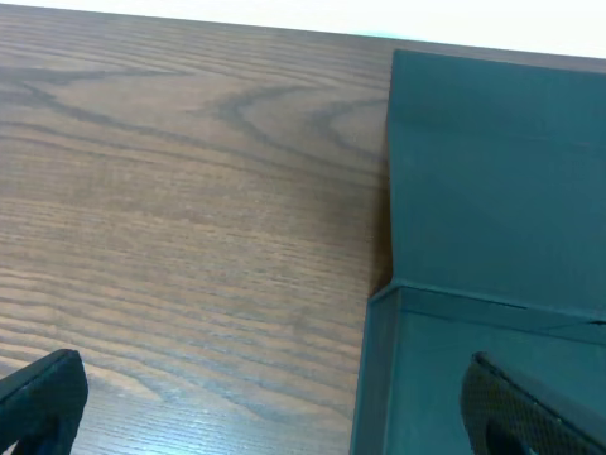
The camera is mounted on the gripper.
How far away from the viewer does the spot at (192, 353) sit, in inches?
12.2 inches.
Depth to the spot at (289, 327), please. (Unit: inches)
12.6 inches.
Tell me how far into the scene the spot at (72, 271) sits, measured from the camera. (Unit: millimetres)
326 millimetres.
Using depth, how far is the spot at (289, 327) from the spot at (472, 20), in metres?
0.324 metres.
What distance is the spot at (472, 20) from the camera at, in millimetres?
389 millimetres.
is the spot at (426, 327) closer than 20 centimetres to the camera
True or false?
False.
